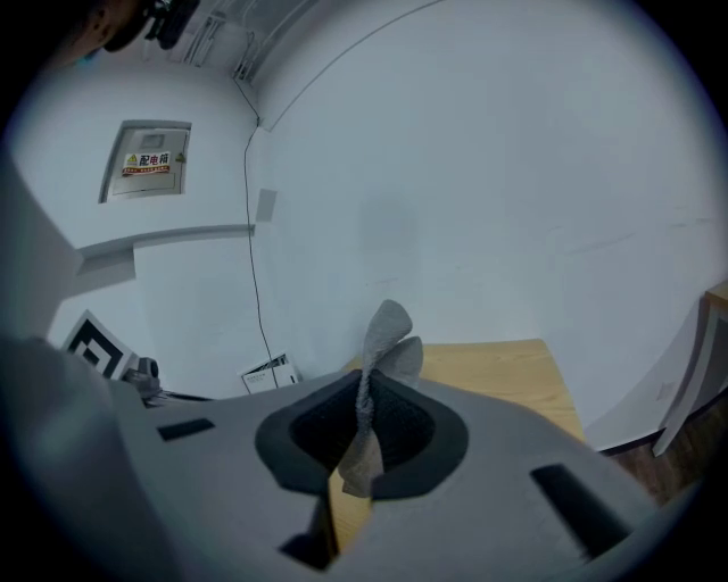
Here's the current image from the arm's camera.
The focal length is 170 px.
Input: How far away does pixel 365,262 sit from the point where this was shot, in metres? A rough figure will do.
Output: Approximately 0.62 m.
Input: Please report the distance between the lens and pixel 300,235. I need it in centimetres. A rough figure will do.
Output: Close to 81 cm.
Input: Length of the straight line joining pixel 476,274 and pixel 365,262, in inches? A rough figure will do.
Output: Around 14 in.
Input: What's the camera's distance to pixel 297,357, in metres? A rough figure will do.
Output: It's about 0.99 m away.
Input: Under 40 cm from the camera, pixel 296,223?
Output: No
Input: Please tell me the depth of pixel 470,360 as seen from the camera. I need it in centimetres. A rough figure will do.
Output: About 39 cm.
